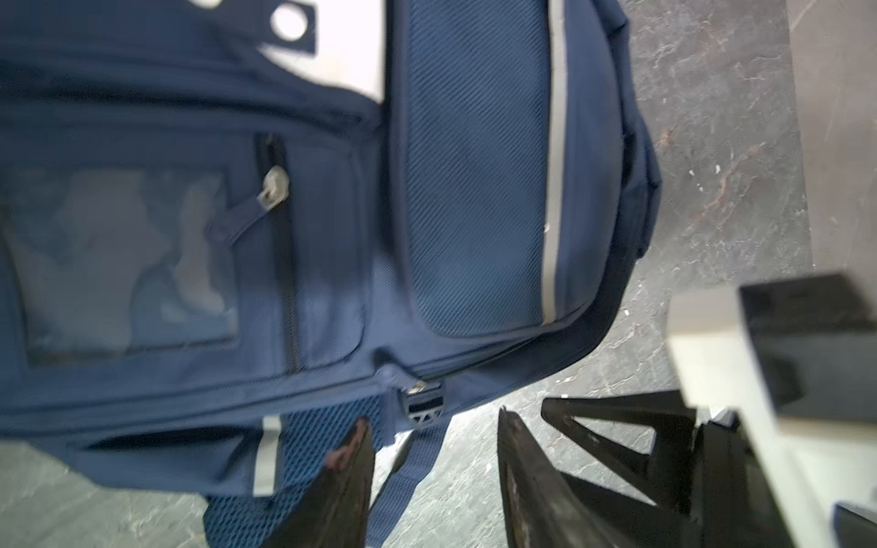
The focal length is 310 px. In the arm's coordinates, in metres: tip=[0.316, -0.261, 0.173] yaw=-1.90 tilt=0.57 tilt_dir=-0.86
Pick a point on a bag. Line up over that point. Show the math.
Bag: pixel (309, 238)
Where the gripper would land: (385, 358)
Offset right in the image ≈ -0.042 m
Offset up in the image ≈ 0.064 m
Image right, in the arm's axes = (cos(yaw), sin(yaw)) = (cos(-1.90), sin(-1.90)) = (-0.323, -0.946)
Image up, in the arm's axes = (-sin(yaw), cos(yaw)) = (0.946, -0.323)
Move = offset right · image right + offset up · image up = -0.042 · (-0.323, -0.946) + 0.064 · (0.946, -0.323) = (0.074, 0.019) m
Target = tip + move = (0.316, -0.261) + (0.074, 0.019) = (0.390, -0.242) m
Length of the move = √(0.074² + 0.019²) = 0.076 m
Lined up before the move (within 0.02 m)? 0.076 ≥ 0.02, so no
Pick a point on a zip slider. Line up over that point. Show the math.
Zip slider: pixel (229, 225)
Where the gripper would land: (385, 358)
Offset right in the image ≈ -0.076 m
Offset up in the image ≈ 0.069 m
Image right, in the arm's axes = (cos(yaw), sin(yaw)) = (cos(-1.90), sin(-1.90)) = (-0.323, -0.946)
Image up, in the arm's axes = (-sin(yaw), cos(yaw)) = (0.946, -0.323)
Move = offset right · image right + offset up · image up = -0.076 · (-0.323, -0.946) + 0.069 · (0.946, -0.323) = (0.090, 0.050) m
Target = tip + move = (0.316, -0.261) + (0.090, 0.050) = (0.406, -0.211) m
Length of the move = √(0.090² + 0.050²) = 0.103 m
Lined up before the move (within 0.02 m)? 0.103 ≥ 0.02, so no
